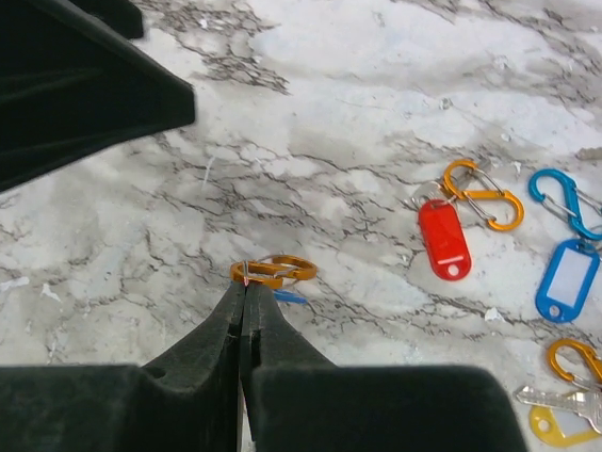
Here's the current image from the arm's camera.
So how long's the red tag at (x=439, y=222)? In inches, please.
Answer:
2 inches
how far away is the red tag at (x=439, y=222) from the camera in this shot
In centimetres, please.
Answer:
24 centimetres
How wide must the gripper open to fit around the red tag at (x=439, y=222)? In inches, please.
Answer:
1 inch
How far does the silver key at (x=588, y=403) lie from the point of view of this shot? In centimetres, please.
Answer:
21 centimetres
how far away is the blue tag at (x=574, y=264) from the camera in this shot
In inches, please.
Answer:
9 inches
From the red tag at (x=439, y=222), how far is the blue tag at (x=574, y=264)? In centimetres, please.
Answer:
7 centimetres
